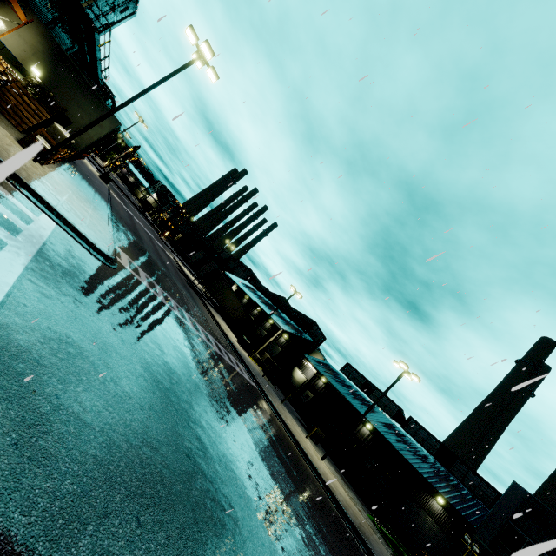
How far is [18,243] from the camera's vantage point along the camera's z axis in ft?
22.0

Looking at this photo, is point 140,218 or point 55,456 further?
point 140,218

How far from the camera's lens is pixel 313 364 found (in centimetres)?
3844

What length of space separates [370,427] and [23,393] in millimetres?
38880

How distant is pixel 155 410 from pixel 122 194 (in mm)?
68170

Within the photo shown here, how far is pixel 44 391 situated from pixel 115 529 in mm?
2149

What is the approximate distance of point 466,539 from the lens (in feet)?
52.5

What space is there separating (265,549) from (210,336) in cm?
1607

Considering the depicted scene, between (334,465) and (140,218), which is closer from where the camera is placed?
(334,465)

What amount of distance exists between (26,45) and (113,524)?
25.2m

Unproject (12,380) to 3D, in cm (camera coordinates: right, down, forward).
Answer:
(-363, 141, 381)

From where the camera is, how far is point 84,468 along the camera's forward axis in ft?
12.4

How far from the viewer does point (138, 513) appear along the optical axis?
3.97m

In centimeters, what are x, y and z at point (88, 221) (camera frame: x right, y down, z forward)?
(-912, -273, 1335)

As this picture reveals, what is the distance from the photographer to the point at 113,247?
13.7 meters

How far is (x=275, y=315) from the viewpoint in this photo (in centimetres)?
4278

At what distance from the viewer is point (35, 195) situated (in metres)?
9.78

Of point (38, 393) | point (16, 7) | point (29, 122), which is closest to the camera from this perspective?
point (38, 393)

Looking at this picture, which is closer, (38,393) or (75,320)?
(38,393)

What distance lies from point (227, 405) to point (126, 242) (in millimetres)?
14339

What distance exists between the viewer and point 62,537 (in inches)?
116

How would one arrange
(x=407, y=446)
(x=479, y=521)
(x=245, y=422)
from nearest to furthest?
(x=245, y=422), (x=479, y=521), (x=407, y=446)

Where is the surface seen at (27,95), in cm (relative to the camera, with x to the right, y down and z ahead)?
(-1431, -1039, 1587)
